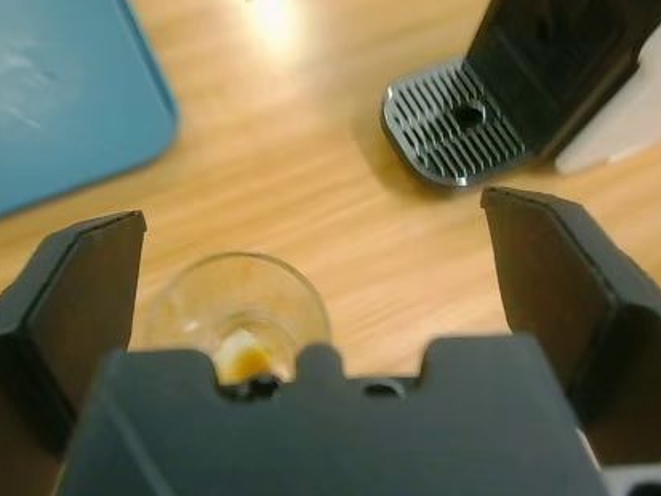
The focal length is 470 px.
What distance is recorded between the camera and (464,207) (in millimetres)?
303

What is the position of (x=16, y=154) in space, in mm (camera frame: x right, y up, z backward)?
(-195, 58, -286)

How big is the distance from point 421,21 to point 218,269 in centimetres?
23.9

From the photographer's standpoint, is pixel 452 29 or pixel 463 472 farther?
pixel 452 29

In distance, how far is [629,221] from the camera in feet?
1.019

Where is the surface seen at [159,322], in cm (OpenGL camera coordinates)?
(-9.5, -4.1, -25.8)

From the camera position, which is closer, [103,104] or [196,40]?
[103,104]

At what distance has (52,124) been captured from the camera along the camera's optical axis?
296 mm

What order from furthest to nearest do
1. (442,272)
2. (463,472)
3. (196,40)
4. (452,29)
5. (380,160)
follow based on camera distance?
(452,29) → (196,40) → (380,160) → (442,272) → (463,472)

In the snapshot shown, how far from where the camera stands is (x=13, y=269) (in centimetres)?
26.2

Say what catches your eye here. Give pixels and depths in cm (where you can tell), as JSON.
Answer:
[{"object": "clear glass tumbler", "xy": [232, 317]}, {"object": "teal tray", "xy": [10, 68], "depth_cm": 30.9}, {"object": "coffee", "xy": [245, 357]}]

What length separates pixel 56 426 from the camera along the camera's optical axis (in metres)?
0.081

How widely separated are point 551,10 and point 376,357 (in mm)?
199

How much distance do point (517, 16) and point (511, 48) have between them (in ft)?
0.060

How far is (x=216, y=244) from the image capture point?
0.279m

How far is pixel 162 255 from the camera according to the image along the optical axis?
0.273m

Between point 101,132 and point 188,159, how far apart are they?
0.193 feet

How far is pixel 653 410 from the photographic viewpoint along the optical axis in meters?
0.074
